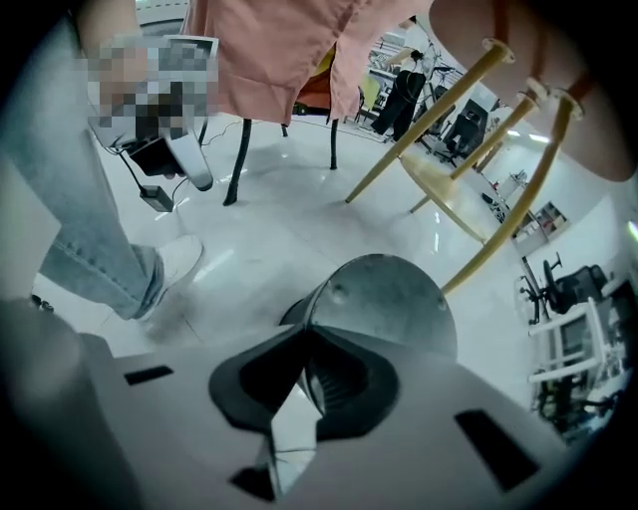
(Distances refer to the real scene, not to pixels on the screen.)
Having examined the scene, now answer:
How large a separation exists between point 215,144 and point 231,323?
0.932 meters

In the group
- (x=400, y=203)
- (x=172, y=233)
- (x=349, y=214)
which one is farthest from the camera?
(x=400, y=203)

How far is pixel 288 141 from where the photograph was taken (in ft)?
2.661

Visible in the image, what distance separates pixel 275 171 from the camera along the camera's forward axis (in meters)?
0.621

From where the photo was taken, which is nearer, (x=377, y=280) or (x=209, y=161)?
(x=377, y=280)

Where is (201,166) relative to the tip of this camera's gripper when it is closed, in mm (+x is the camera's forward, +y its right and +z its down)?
(32, -123, -156)

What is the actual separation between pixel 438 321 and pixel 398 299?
0.190ft

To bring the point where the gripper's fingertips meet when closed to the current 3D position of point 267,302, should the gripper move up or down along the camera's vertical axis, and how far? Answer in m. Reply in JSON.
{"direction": "down", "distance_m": 0.066}

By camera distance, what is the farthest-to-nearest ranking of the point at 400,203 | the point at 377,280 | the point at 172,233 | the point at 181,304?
the point at 400,203
the point at 172,233
the point at 181,304
the point at 377,280

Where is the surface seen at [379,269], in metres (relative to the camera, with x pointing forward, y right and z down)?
(0.133, 0.061, 0.014)

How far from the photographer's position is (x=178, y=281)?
0.322m

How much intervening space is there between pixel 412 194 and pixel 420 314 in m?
0.975

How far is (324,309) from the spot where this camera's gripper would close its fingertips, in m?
0.020

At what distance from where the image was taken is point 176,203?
17.18 inches

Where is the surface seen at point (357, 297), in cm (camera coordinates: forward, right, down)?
(12.1, 3.7, 3.6)

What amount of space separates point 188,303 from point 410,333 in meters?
0.446

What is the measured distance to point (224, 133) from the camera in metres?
0.745

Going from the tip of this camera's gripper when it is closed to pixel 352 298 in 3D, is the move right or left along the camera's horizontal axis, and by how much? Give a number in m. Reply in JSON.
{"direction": "right", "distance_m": 0.039}

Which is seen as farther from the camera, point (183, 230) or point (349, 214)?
point (349, 214)

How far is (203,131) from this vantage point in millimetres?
540

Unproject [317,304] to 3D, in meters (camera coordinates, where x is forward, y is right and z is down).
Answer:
(0.113, 0.003, 0.039)

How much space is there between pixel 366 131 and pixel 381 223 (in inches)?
61.36

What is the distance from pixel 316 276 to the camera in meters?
0.421

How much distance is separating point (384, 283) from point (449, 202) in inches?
12.85

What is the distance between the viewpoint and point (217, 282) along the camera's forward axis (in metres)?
0.352

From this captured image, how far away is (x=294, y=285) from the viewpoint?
394 millimetres

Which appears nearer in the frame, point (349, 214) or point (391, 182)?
point (349, 214)
